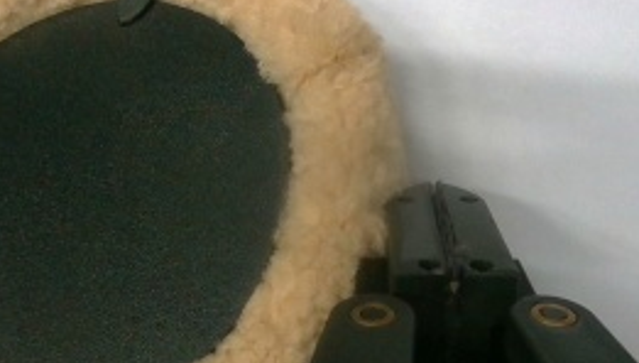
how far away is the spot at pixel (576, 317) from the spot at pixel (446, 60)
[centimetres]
About 8.6 cm.
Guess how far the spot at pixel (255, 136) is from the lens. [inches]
That's 5.2 in.
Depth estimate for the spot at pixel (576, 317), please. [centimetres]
The spot at pixel (576, 317) sits about 6.7 cm away.
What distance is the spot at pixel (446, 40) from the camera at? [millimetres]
Somewhere near 139 mm.
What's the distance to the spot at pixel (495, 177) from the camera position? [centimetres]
The depth is 12.3 cm.
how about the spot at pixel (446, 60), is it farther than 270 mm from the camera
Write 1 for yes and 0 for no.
0
